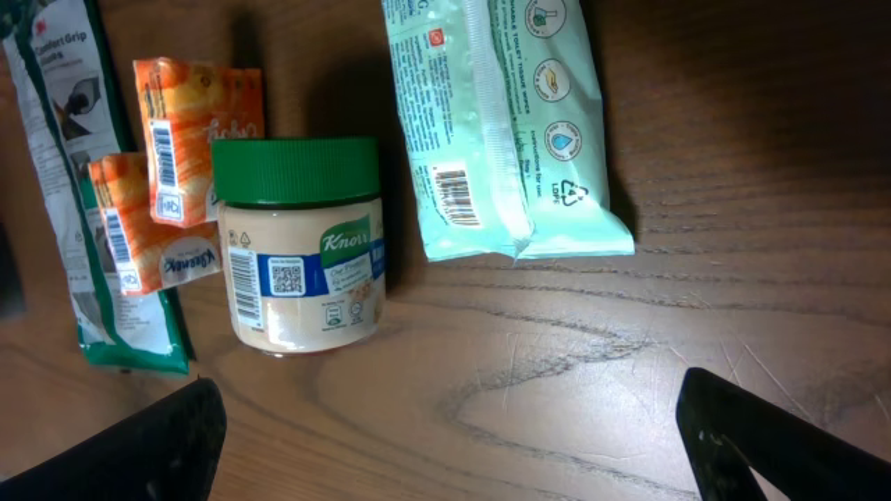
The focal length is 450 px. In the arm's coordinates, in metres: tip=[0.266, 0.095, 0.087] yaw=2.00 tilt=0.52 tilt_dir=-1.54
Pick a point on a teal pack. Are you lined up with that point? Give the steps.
Teal pack: pixel (499, 99)
Where the gripper would land: (560, 285)
Error right in the image ≈ -0.019 m
Error up in the image ≈ 0.069 m
Image right, in the arm's axes = (cos(yaw), sin(yaw)) = (cos(2.00), sin(2.00)) = (-0.416, 0.909)
Image up, in the arm's axes = (-sin(yaw), cos(yaw)) = (-0.909, -0.416)
Move = error right * image right + error up * image up = -0.019 * (-0.416, 0.909) + 0.069 * (-0.909, -0.416) = (-0.055, -0.046) m
Target = tip + move = (0.266, 0.095) + (-0.055, -0.046) = (0.211, 0.049) m
Distance to move = sqrt((-0.055)^2 + (-0.046)^2) = 0.072 m
Lined up (within 0.02 m)? 0.072 >= 0.02, so no
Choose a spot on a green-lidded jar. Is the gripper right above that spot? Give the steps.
Green-lidded jar: pixel (298, 185)
Where the gripper would land: (560, 285)
Error right in the image ≈ -0.081 m
Error up in the image ≈ 0.040 m
Image right, in the arm's axes = (cos(yaw), sin(yaw)) = (cos(2.00), sin(2.00)) = (-0.416, 0.909)
Image up, in the arm's axes = (-sin(yaw), cos(yaw)) = (-0.909, -0.416)
Move = error right * image right + error up * image up = -0.081 * (-0.416, 0.909) + 0.040 * (-0.909, -0.416) = (-0.003, -0.090) m
Target = tip + move = (0.266, 0.095) + (-0.003, -0.090) = (0.263, 0.005) m
Distance to move = sqrt((-0.003)^2 + (-0.090)^2) = 0.090 m
Lined up (within 0.02 m)? 0.090 >= 0.02, so no
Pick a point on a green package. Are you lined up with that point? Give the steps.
Green package: pixel (53, 39)
Where the gripper would land: (560, 285)
Error right in the image ≈ -0.339 m
Error up in the image ≈ 0.120 m
Image right, in the arm's axes = (cos(yaw), sin(yaw)) = (cos(2.00), sin(2.00)) = (-0.416, 0.909)
Image up, in the arm's axes = (-sin(yaw), cos(yaw)) = (-0.909, -0.416)
Move = error right * image right + error up * image up = -0.339 * (-0.416, 0.909) + 0.120 * (-0.909, -0.416) = (0.032, -0.358) m
Target = tip + move = (0.266, 0.095) + (0.032, -0.358) = (0.298, -0.263) m
Distance to move = sqrt(0.032^2 + (-0.358)^2) = 0.359 m
Lined up (within 0.02 m)? 0.359 >= 0.02, so no
